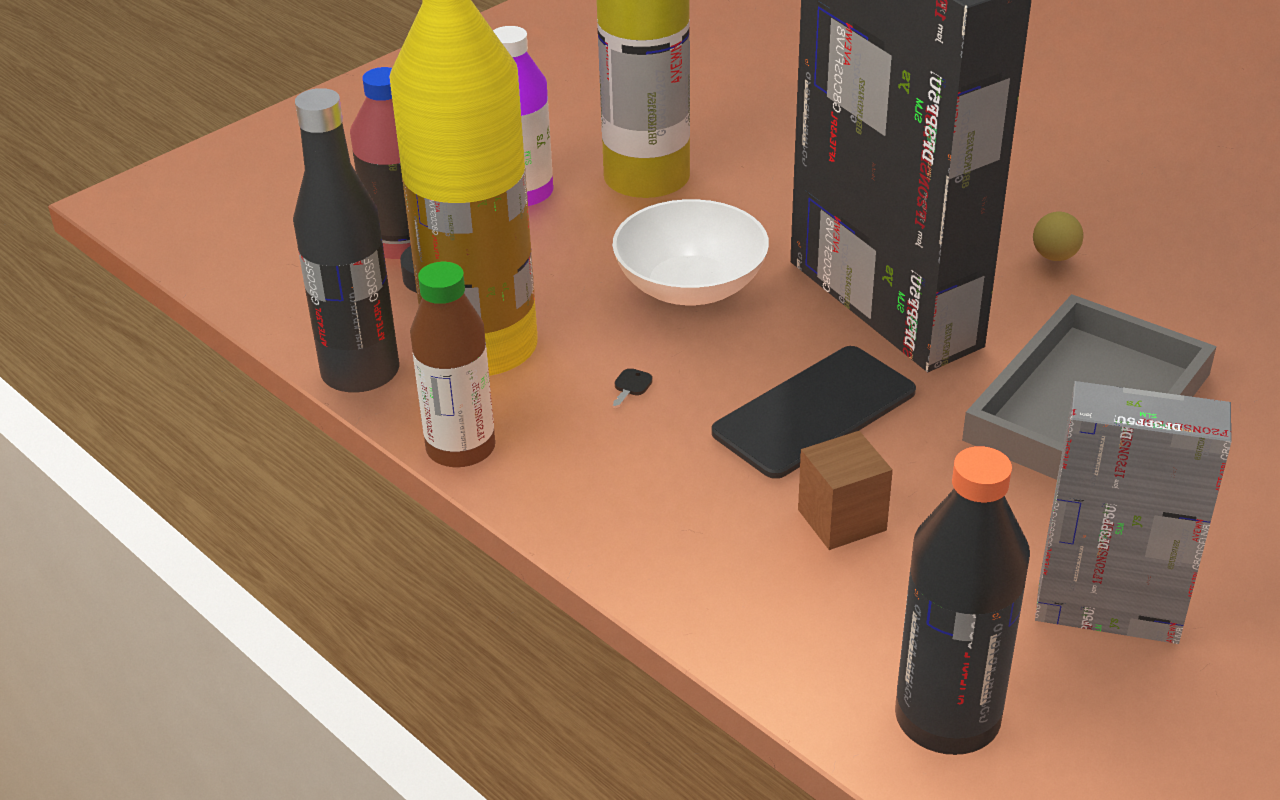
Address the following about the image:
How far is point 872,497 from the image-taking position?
113.2 cm

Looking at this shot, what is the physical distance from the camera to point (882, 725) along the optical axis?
102.9cm

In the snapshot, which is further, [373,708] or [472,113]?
[472,113]

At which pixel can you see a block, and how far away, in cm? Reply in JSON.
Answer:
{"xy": [844, 489], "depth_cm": 111.5}

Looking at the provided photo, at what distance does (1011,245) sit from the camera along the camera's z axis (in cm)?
141.5

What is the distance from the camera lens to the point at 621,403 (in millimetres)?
1266

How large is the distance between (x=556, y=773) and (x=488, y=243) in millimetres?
960

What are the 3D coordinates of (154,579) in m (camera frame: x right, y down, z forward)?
(-0.200, 0.074, 0.707)

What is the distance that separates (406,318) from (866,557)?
1.417 feet

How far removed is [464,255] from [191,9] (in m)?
2.558

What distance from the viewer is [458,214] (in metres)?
1.204

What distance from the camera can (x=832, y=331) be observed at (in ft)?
4.365

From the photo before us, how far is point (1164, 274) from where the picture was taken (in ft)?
4.525

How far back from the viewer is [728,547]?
1149 mm

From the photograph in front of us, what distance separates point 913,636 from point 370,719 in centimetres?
42.0

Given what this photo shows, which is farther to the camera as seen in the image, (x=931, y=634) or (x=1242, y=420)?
(x=1242, y=420)

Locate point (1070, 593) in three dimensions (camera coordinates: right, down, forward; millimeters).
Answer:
(268, 120, 1069)

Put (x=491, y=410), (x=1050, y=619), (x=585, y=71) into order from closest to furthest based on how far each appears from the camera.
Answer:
(x=1050, y=619)
(x=491, y=410)
(x=585, y=71)
